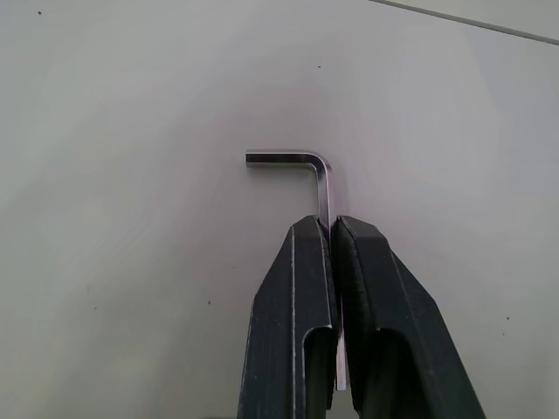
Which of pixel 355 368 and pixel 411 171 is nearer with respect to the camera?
pixel 355 368

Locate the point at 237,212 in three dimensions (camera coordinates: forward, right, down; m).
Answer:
(0.111, -0.012, 0.001)

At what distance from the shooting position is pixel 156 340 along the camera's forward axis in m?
0.096

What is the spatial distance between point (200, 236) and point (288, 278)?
0.048 meters

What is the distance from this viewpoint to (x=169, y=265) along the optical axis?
10.4 centimetres

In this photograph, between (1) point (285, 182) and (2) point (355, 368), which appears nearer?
(2) point (355, 368)

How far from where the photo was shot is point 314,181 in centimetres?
11.4

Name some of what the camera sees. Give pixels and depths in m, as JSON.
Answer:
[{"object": "loose hex key", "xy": [297, 159], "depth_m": 0.115}]

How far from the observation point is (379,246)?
0.238 ft

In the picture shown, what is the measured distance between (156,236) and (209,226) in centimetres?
1.6

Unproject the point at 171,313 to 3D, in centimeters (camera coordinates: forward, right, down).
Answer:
(9.8, -3.0, 3.0)

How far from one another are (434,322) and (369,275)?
14 mm

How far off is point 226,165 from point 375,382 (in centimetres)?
7.9

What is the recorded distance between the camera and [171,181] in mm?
115

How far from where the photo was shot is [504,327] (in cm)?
9.6

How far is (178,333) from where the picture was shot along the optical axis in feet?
0.315

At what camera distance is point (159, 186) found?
0.114 m
